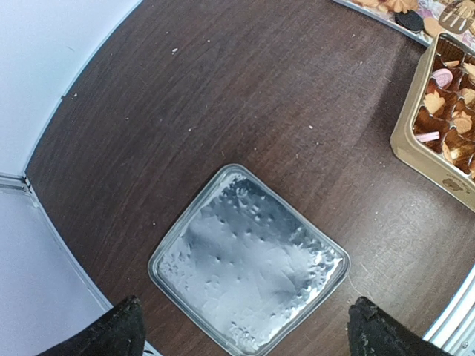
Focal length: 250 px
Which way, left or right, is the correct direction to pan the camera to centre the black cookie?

right

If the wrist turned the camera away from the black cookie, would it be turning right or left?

left

